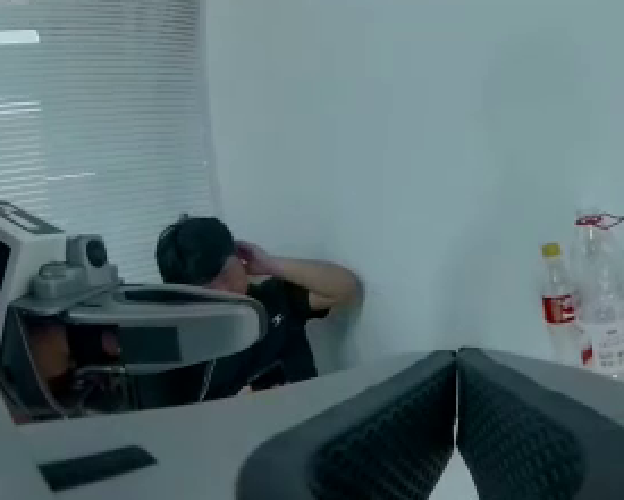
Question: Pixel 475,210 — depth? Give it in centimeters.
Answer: 59.5

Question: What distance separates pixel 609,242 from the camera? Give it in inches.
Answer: 14.3

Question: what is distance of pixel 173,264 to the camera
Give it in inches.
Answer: 36.4

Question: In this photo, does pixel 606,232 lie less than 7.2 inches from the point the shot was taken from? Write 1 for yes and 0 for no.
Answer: 0

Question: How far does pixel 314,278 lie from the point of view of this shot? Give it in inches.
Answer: 40.6

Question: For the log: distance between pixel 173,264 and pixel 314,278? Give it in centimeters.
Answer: 37.1

